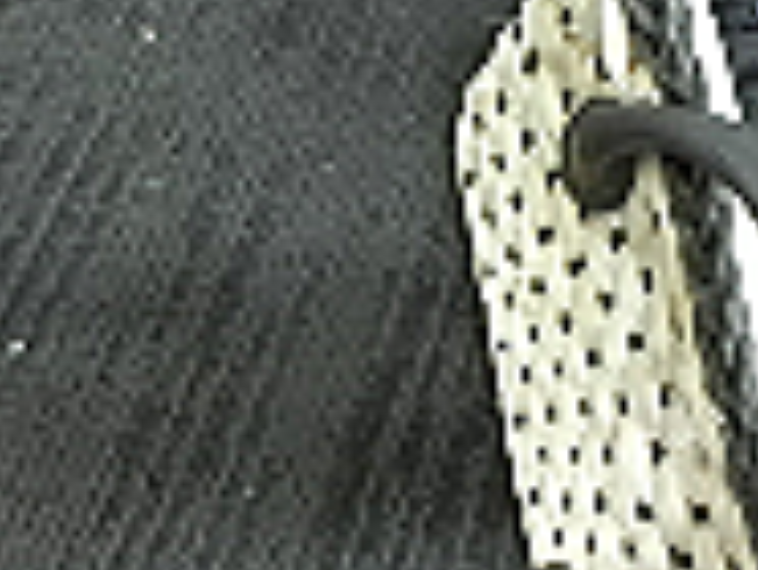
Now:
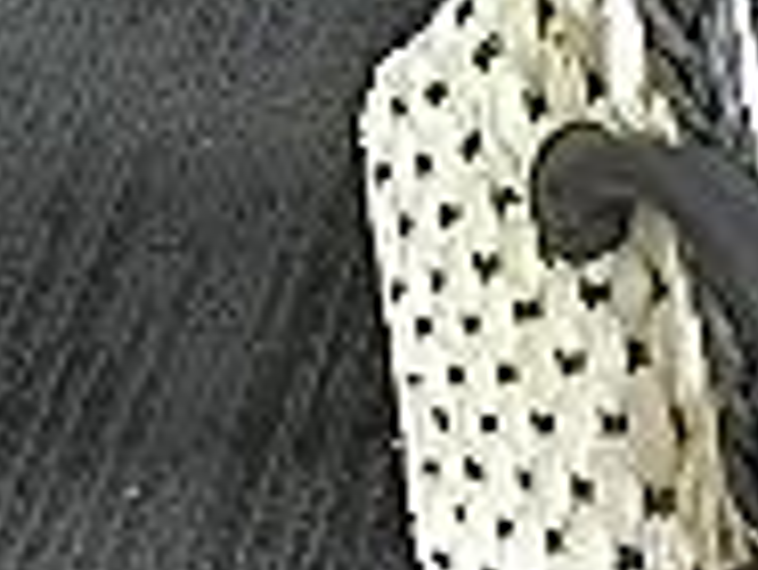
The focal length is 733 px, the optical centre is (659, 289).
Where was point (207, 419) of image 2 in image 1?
[321, 421]
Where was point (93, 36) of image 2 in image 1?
[234, 70]
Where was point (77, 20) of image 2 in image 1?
[220, 56]
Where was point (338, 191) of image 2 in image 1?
[441, 207]
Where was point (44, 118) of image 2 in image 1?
[188, 142]
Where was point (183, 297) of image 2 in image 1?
[300, 308]
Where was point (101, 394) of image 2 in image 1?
[225, 397]
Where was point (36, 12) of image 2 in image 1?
[185, 50]
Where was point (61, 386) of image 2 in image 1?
[191, 387]
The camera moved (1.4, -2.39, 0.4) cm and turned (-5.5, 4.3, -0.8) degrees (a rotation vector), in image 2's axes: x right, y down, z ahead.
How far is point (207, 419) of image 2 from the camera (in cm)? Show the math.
Same point in image 1: (321, 421)
Lens distortion: small
Corrected for the turn = (321, 421) rotated by (5.5, -4.3, 0.8) degrees = (255, 348)
Disparity in y = 348 - 419 = -71 px
Pixels from centre = 348 - 289 = 59 px
Depth = (focal length * move down - pixels from centre * move ahead) / disparity = (733 * (-2.39) - 59 * 0.4) / (-71) = (-1751.87 - 23.6) / (-71) = -1775.47 / (-71) = 25.0 cm
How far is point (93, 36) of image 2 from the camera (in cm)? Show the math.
Same point in image 1: (234, 70)
Lens distortion: small
Corrected for the turn = (234, 70) rotated by (5.5, -4.3, 0.8) degrees = (144, -29)
Disparity in y = -29 - 36 = -65 px
Pixels from centre = -29 - 289 = -318 px
Depth = (focal length * move down - pixels from centre * move ahead) / disparity = (733 * (-2.39) - (-318) * 0.4) / (-65) = (-1751.87 - (-127.2)) / (-65) = -1624.67 / (-65) = 25.0 cm
